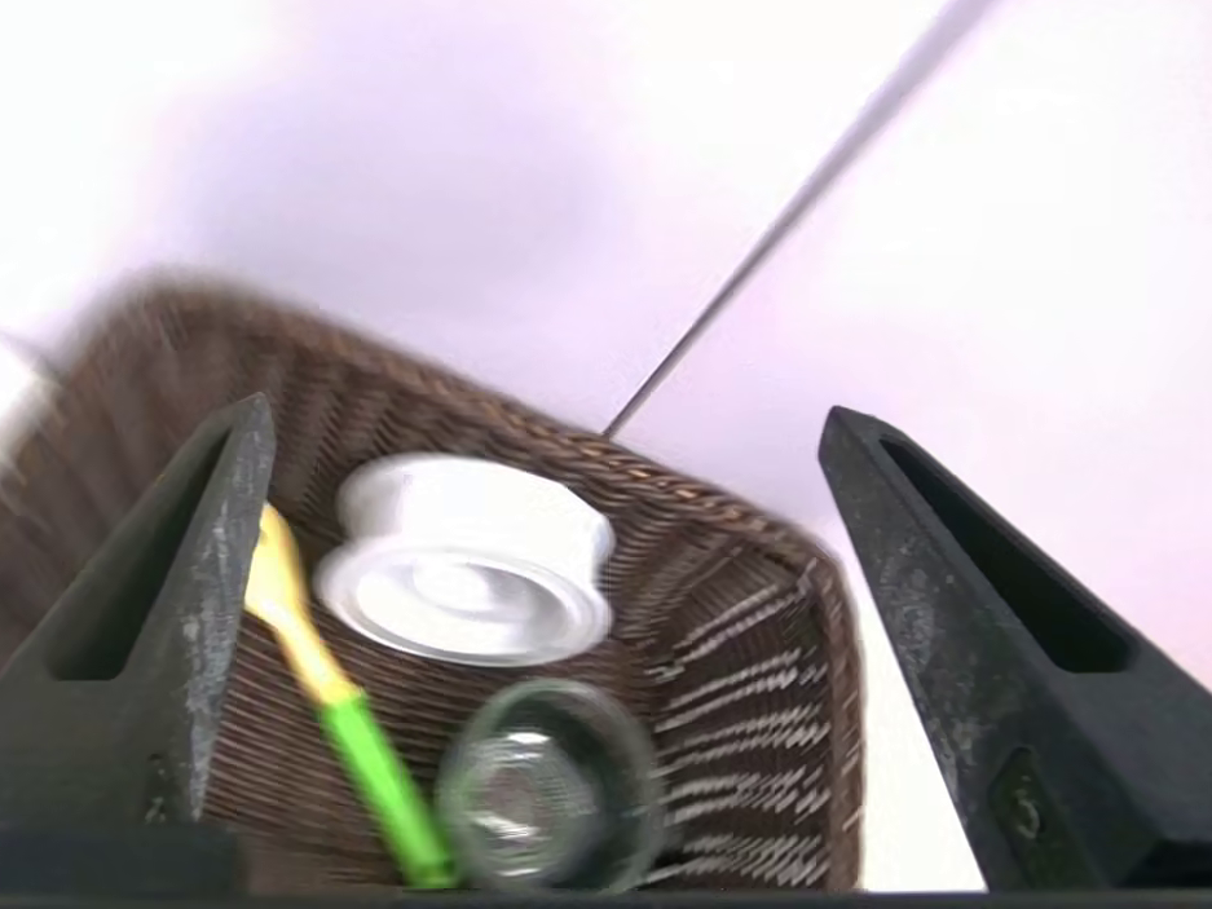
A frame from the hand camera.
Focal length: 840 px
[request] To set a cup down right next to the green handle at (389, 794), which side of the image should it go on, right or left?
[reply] Left
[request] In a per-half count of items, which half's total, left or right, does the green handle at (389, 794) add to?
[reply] Left
